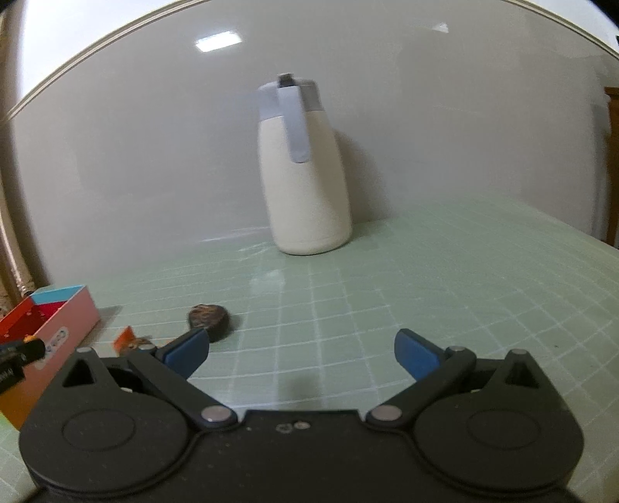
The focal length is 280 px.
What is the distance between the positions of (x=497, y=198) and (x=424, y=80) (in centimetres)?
30.6

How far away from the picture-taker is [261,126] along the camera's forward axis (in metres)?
0.399

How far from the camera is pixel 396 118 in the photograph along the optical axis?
0.481 m

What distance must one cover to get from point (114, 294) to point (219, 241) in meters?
0.240

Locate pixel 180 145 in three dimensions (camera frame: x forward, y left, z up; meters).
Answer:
(0.502, 0.243, 0.234)

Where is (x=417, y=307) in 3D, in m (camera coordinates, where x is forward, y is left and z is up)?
(0.270, -0.115, -0.045)

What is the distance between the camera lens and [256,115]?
0.485 metres

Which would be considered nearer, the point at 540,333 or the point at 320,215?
the point at 540,333

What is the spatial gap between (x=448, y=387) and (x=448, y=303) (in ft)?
0.739

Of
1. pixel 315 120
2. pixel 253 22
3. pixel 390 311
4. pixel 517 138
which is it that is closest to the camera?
pixel 390 311

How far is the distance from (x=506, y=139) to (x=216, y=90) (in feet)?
2.051

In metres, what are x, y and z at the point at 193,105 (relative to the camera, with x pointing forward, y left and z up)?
(0.472, 0.212, 0.308)

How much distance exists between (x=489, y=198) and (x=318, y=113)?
42.8cm

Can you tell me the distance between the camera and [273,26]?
0.413 m

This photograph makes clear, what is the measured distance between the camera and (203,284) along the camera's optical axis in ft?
1.356

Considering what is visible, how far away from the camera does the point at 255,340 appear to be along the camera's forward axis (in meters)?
0.271

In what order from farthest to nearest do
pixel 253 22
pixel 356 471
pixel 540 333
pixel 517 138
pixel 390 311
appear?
1. pixel 517 138
2. pixel 253 22
3. pixel 390 311
4. pixel 540 333
5. pixel 356 471

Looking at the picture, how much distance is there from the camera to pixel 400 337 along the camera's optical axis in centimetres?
12.1

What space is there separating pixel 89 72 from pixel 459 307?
83.3cm

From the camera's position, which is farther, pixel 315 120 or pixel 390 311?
pixel 315 120

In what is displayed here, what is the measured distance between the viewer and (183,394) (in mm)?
62

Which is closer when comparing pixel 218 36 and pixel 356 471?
pixel 356 471

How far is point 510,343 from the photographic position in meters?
0.188
